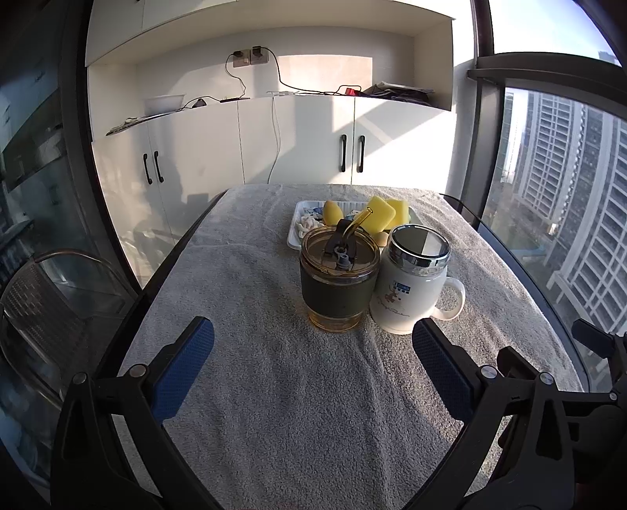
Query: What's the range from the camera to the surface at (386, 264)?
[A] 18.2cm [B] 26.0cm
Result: [B] 26.0cm
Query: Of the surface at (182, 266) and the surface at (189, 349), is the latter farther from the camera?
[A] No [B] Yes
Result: [A] No
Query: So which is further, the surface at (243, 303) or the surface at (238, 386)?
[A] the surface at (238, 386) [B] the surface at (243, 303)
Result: [B] the surface at (243, 303)
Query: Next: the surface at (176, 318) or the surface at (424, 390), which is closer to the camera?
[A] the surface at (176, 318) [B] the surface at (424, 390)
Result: [B] the surface at (424, 390)
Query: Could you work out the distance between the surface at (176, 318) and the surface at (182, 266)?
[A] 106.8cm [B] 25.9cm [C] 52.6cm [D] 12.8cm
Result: [D] 12.8cm
